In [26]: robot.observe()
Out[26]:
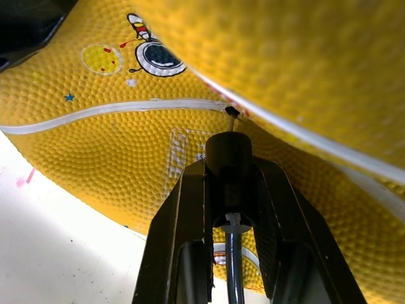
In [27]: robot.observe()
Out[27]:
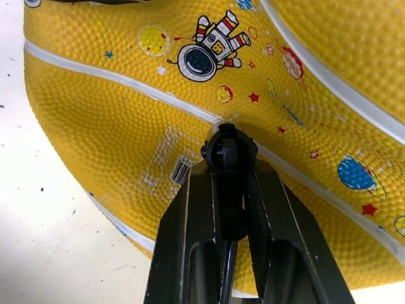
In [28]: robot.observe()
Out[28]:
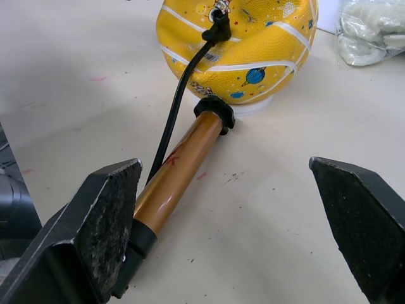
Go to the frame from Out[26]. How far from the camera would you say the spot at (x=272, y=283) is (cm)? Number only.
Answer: 6.7
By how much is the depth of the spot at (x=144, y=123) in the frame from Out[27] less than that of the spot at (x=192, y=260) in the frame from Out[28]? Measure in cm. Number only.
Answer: 7.0
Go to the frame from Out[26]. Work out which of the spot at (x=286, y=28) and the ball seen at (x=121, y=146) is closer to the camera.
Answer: spot at (x=286, y=28)
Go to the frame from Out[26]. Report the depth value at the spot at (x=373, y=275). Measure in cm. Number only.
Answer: 7.4
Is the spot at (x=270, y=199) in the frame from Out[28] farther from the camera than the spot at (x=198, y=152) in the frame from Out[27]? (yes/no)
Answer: yes
